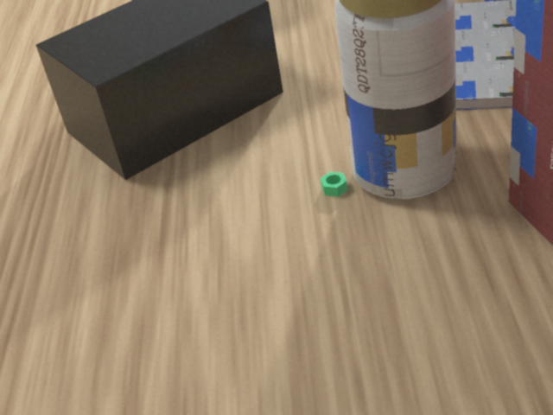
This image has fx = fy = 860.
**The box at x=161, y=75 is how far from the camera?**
The camera depth at the box at x=161, y=75 is 609 millimeters.

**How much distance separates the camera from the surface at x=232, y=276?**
The z-distance from the camera to the surface at x=232, y=276 is 538 millimeters.

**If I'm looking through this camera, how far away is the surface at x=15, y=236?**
In this image, the depth of the surface at x=15, y=236 is roughly 600 millimeters.

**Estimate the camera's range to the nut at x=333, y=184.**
The camera depth at the nut at x=333, y=184 is 579 millimeters.

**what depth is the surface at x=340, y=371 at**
The camera is separated from the surface at x=340, y=371 by 469 millimeters.

